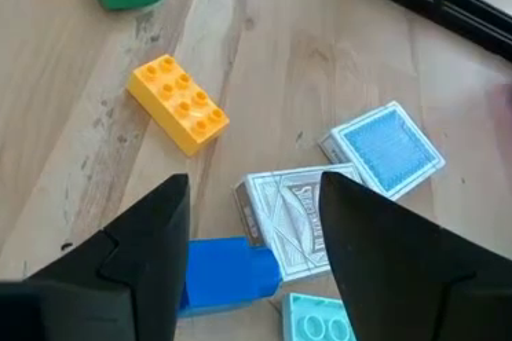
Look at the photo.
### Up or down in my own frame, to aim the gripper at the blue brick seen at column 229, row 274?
Down.

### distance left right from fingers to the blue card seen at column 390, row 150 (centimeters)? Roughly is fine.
Right 12 cm.

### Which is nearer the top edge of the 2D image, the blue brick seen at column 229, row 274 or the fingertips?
The fingertips.

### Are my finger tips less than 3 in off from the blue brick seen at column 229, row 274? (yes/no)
No.

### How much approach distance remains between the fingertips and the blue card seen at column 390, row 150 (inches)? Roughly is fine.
Approximately 8 in.

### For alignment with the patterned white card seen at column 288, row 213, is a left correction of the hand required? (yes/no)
No.

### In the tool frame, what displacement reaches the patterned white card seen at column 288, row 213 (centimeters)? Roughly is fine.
Right 4 cm, then down 10 cm, then forward 13 cm.

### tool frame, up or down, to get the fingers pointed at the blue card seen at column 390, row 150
Down.

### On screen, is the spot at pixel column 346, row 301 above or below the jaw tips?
Below.

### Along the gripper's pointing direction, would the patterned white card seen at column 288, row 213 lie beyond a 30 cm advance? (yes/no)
No.

